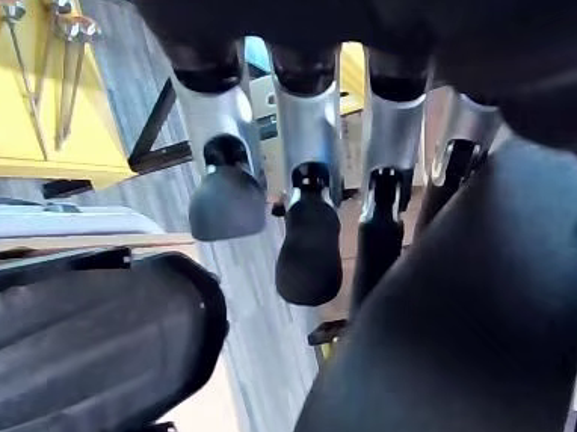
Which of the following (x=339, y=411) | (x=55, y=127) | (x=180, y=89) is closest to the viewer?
(x=339, y=411)

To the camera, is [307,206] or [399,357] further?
[307,206]

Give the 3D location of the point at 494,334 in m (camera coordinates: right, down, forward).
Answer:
(0.033, 0.018, 0.070)

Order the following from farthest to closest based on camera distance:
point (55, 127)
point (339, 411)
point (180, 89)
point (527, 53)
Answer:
point (55, 127)
point (180, 89)
point (339, 411)
point (527, 53)

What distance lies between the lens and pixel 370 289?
0.12 m

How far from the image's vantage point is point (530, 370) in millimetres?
63

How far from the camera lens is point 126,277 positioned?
0.31 m

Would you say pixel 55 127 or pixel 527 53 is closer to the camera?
pixel 527 53

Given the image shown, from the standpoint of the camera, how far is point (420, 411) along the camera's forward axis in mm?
68

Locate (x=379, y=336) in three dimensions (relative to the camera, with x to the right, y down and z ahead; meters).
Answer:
(0.016, 0.022, 0.082)

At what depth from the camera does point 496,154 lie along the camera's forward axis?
0.10 metres

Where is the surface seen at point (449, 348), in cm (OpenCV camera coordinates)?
(2.6, 2.1, 7.2)

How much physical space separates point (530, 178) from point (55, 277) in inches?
9.83

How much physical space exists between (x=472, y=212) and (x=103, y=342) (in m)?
0.25

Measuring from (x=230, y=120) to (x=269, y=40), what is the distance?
0.146 feet

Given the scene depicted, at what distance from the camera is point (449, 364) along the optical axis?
7.0 centimetres

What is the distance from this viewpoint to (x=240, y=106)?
0.13 meters

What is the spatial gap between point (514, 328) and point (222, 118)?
3.37 inches

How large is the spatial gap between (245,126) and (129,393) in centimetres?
22.9

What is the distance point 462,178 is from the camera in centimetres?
12.7

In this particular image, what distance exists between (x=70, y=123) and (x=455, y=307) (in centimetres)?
62.6

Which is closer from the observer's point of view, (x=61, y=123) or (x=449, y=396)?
(x=449, y=396)

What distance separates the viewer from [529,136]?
0.222ft
